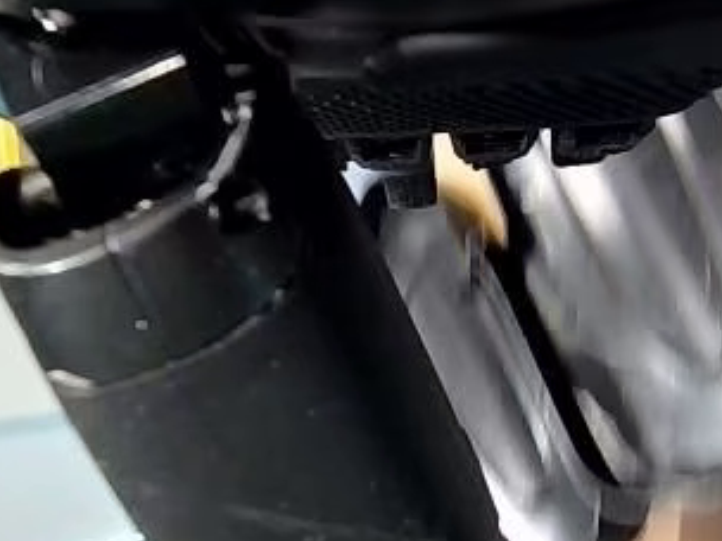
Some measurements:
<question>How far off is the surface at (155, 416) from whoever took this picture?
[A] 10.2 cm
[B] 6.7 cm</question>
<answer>[B] 6.7 cm</answer>
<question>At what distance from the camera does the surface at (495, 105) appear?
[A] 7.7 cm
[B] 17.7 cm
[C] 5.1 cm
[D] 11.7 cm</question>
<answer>[A] 7.7 cm</answer>
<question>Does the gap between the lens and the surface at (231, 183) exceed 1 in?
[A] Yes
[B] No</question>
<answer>[A] Yes</answer>
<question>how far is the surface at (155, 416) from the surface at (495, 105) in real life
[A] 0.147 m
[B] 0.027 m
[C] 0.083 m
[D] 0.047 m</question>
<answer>[D] 0.047 m</answer>
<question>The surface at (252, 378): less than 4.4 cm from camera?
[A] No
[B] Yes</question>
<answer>[A] No</answer>
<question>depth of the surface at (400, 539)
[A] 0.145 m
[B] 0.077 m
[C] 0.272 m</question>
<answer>[B] 0.077 m</answer>
